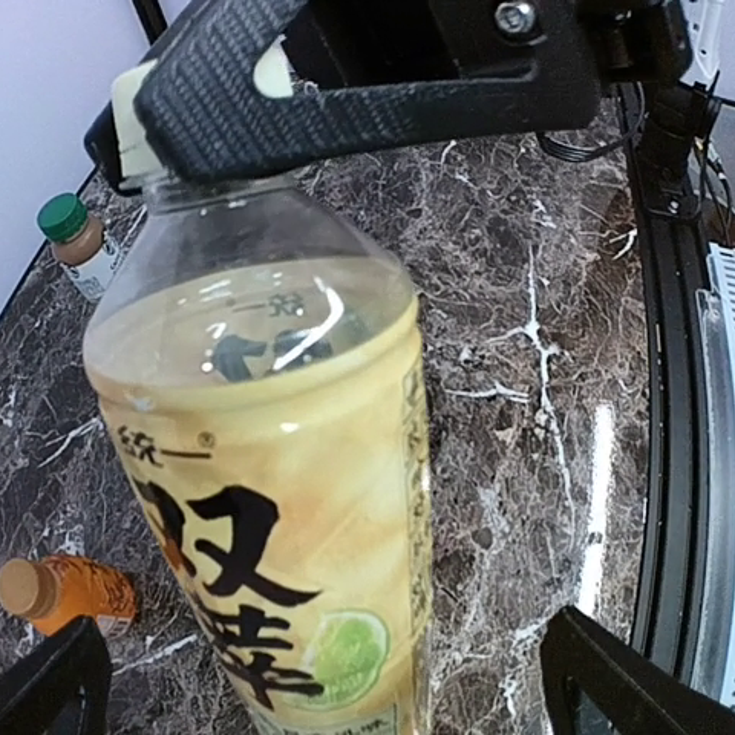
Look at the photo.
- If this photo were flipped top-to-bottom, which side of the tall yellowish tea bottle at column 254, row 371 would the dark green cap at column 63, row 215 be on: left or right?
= left
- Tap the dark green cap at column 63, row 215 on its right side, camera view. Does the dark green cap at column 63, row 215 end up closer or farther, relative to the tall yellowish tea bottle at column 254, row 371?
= farther
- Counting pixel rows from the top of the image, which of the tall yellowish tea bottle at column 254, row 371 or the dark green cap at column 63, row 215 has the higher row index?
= the tall yellowish tea bottle
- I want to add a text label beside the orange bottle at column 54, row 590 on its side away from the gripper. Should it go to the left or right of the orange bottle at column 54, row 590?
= left
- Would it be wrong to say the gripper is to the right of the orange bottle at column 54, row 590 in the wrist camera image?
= no
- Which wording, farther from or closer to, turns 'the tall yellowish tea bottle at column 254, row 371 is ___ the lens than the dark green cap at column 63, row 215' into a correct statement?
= closer to
